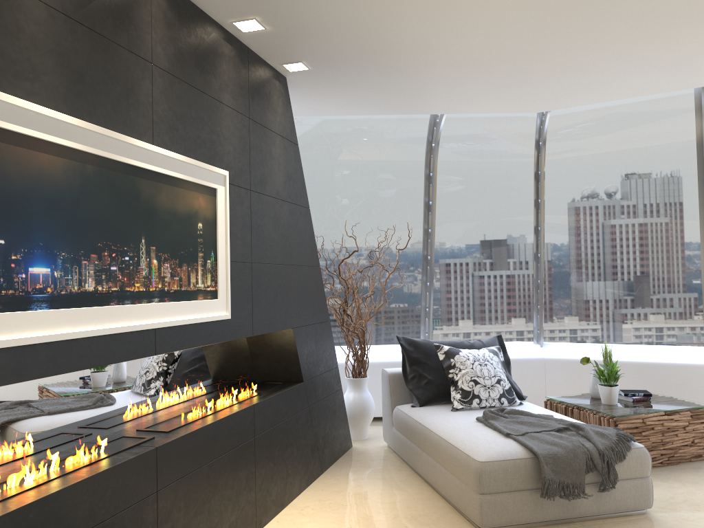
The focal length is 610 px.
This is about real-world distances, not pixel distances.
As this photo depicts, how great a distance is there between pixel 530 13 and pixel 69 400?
9.92ft

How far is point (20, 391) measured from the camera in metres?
2.45

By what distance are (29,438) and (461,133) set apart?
5.02 metres

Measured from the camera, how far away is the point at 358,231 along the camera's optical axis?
6.58 meters

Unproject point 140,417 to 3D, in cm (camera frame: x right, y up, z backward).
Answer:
(-110, -80, -317)

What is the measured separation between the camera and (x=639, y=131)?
5.91 meters

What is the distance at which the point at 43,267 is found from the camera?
6.86ft

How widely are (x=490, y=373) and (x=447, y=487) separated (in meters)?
1.18

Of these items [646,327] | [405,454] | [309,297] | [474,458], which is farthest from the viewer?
[646,327]

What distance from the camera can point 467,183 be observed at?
6.49 meters

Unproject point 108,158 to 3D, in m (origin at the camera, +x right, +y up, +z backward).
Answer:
(-0.97, 0.42, -2.43)

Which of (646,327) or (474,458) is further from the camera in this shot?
(646,327)

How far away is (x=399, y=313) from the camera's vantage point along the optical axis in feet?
22.5

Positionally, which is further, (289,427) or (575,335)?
(575,335)

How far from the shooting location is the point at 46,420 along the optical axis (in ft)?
8.43

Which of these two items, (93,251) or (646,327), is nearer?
(93,251)

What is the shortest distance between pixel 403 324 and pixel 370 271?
865 mm

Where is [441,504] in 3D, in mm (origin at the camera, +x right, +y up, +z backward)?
(584, -1575, -3997)

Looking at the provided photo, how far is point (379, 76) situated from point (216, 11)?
4.58 ft

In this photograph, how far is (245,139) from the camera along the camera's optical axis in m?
3.60

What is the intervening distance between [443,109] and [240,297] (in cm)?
262

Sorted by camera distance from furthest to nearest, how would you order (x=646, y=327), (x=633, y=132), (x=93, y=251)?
(x=646, y=327) > (x=633, y=132) > (x=93, y=251)

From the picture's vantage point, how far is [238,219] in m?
3.48
